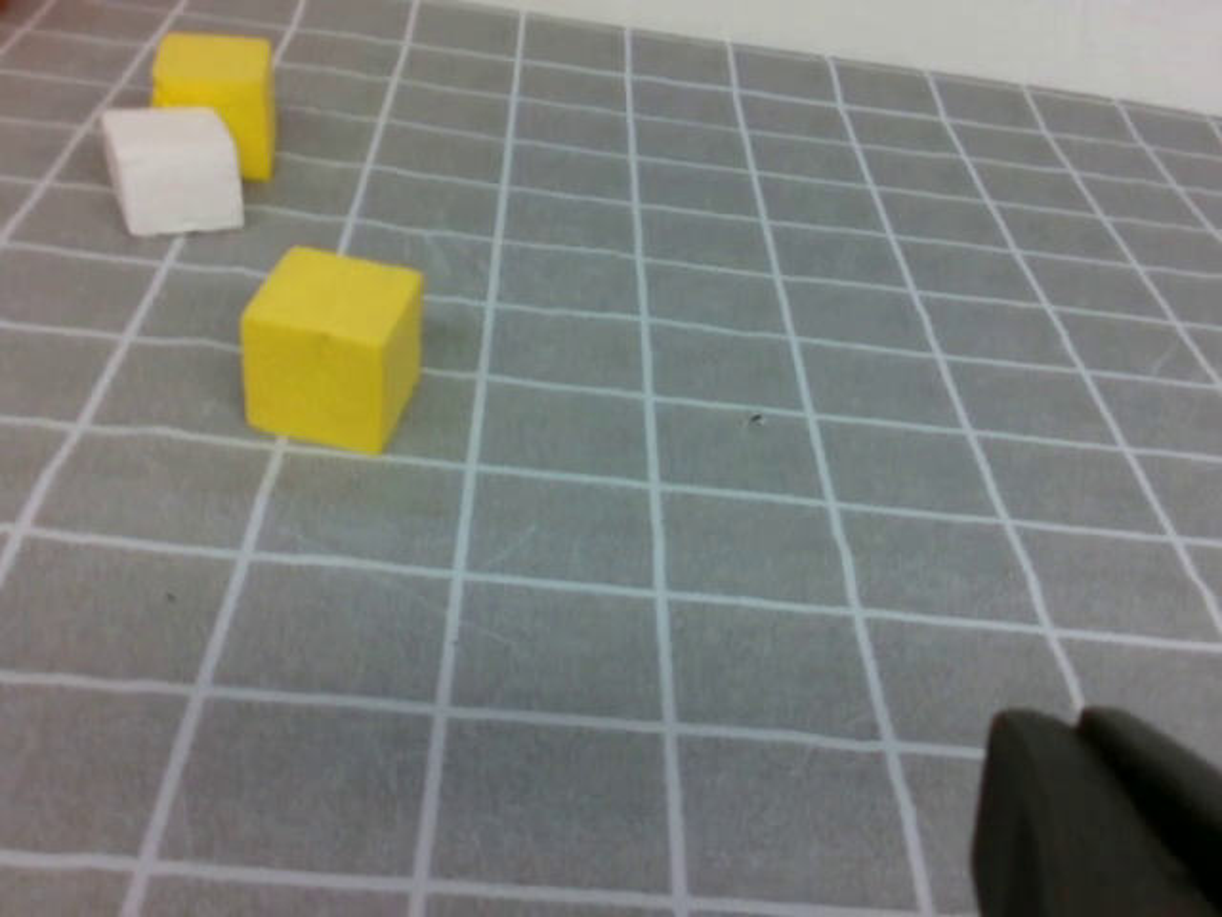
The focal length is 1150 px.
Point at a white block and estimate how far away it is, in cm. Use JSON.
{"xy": [172, 157], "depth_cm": 34.7}
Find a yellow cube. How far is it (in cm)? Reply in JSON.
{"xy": [333, 319], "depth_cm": 28.1}
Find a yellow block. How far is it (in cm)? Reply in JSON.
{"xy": [214, 71], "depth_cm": 37.4}
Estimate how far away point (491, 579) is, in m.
0.27
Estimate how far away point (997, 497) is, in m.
0.33
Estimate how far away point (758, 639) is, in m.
0.27
